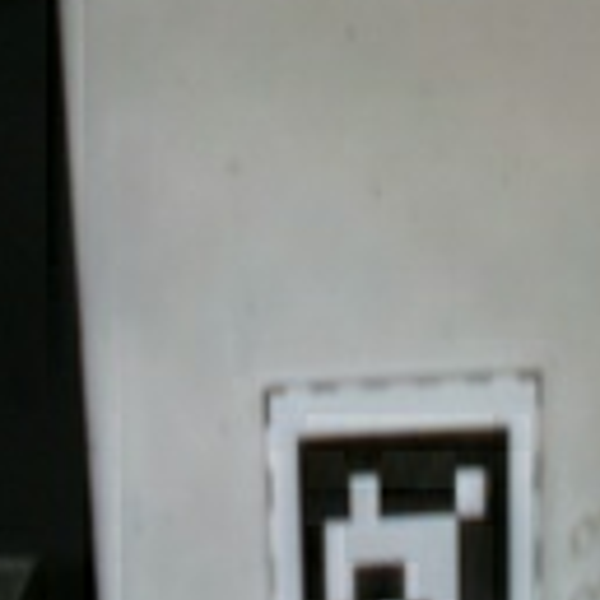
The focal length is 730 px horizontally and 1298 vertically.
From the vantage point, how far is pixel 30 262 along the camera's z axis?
242 mm

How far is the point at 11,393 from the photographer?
0.250m

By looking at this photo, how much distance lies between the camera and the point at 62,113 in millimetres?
236

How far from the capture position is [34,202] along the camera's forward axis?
23.9 centimetres

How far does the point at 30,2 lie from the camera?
0.229 m
